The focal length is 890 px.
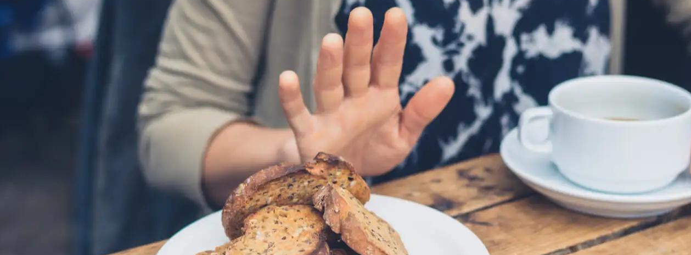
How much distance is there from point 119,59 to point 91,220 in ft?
1.17

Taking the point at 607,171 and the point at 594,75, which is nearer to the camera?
the point at 607,171

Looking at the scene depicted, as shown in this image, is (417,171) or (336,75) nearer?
(336,75)

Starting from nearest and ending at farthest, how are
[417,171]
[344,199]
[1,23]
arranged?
[344,199] < [417,171] < [1,23]

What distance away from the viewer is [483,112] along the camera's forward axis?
1322 millimetres

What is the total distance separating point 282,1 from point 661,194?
0.58 meters

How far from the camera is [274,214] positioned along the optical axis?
0.79 metres

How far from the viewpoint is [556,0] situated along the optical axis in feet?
4.28

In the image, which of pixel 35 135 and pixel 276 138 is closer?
pixel 276 138

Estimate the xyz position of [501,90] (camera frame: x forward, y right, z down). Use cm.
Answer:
(132, 23, -5)

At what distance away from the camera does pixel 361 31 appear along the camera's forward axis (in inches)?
32.3

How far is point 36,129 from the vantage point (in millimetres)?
3561

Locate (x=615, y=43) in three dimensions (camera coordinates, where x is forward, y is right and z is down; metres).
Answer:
(1.39, 0.42, -0.13)

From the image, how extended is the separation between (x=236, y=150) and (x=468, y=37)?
390mm

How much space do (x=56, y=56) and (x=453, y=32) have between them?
8.69 feet

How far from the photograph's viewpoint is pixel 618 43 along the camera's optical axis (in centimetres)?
140

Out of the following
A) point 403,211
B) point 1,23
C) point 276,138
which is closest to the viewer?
point 403,211

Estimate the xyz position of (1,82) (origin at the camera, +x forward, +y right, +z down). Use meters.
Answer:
(3.56, -1.37, -0.18)

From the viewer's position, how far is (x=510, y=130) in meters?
1.35

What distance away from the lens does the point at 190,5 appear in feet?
4.03

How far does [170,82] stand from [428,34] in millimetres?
362

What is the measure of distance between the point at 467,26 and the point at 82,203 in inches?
34.0

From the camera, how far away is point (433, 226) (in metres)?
0.86
